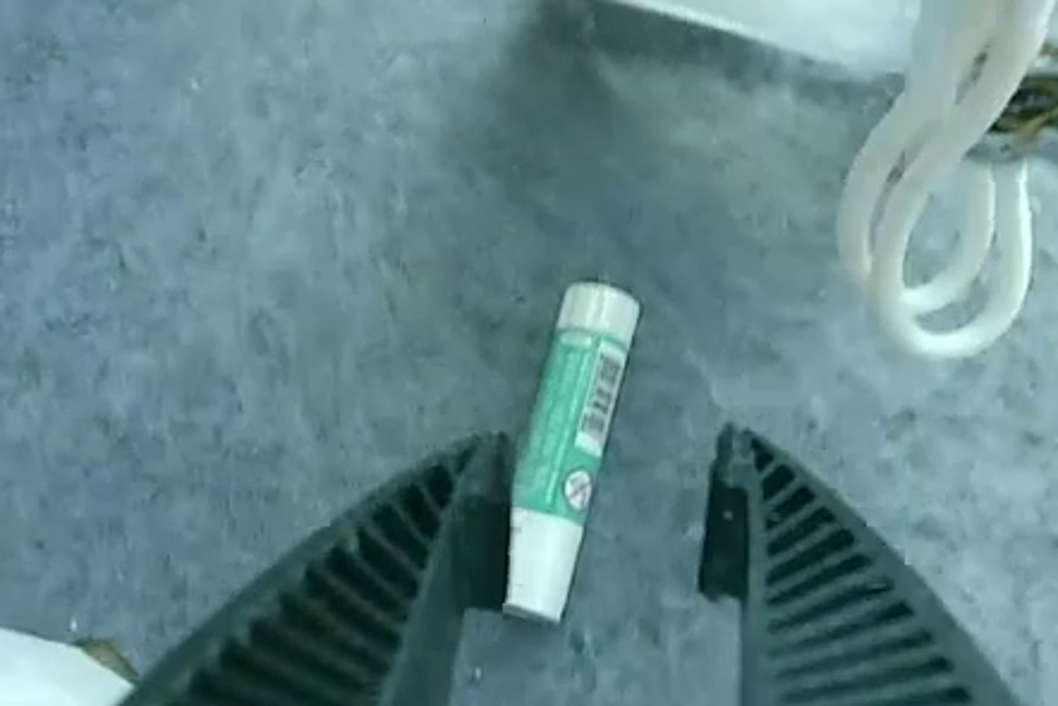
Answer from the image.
How much jaw opening does the glue stick require?
About 19 mm.
How long is the glue stick please?
About 83 mm.
Camera-to-glue stick range?
About 254 mm.
